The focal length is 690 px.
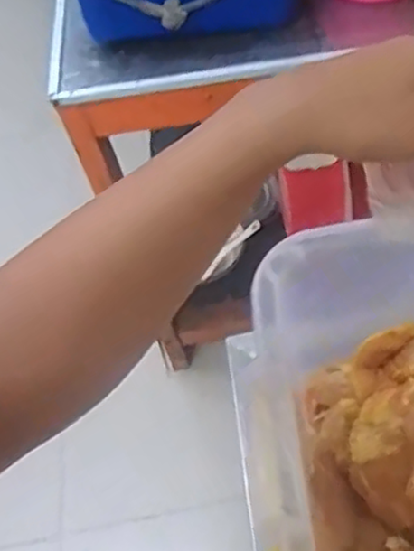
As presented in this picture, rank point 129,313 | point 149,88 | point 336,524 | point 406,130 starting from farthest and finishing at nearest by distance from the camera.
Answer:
point 149,88 > point 336,524 > point 129,313 > point 406,130

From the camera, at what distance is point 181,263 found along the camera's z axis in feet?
1.206

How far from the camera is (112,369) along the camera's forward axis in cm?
38.8

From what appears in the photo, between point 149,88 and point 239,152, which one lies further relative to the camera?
point 149,88

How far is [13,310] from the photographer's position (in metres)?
0.365

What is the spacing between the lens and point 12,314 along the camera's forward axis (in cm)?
36.5

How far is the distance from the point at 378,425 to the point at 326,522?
0.250ft

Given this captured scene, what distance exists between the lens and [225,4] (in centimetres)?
91.7

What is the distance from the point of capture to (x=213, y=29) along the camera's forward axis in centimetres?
95.1

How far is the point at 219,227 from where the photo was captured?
1.175 feet

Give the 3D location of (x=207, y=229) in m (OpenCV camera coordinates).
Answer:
(0.000, -0.024, 0.358)

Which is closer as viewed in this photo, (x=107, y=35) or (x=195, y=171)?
(x=195, y=171)

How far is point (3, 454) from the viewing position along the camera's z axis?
1.234 ft

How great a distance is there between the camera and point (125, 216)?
1.173 feet

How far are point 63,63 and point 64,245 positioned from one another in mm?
698

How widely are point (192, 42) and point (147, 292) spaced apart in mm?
684

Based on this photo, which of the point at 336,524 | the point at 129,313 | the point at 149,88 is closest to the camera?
the point at 129,313

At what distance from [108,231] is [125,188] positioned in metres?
0.024

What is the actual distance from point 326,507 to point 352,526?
0.022 meters

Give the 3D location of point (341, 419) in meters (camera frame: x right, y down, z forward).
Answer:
(0.102, 0.107, 0.530)

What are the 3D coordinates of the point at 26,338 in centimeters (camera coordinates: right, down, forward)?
(-8.9, 3.0, 36.6)

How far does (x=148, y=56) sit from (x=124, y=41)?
4.6 cm

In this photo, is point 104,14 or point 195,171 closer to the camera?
point 195,171
